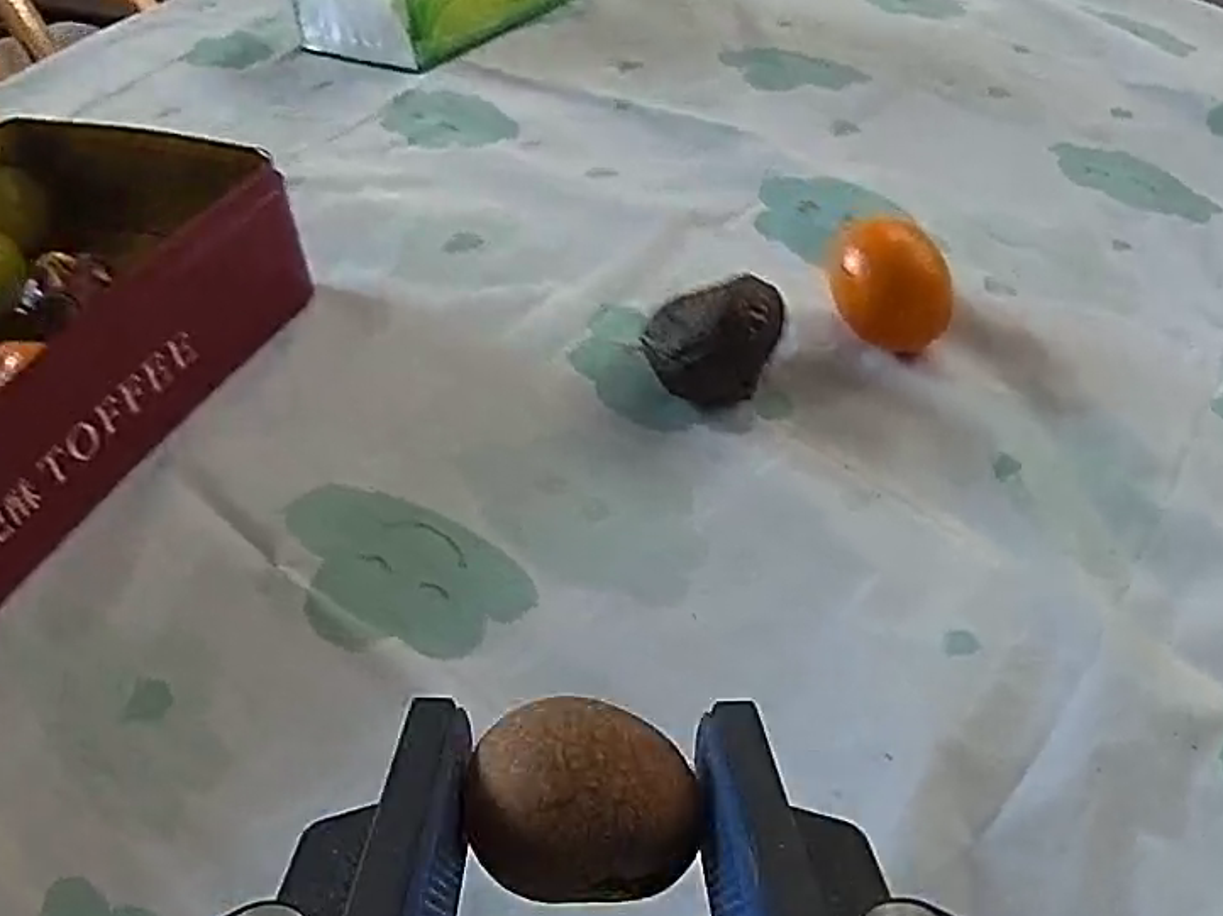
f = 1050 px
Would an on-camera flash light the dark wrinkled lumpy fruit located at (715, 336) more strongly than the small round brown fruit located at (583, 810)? No.
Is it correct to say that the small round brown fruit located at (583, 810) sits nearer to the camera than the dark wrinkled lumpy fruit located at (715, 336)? Yes.
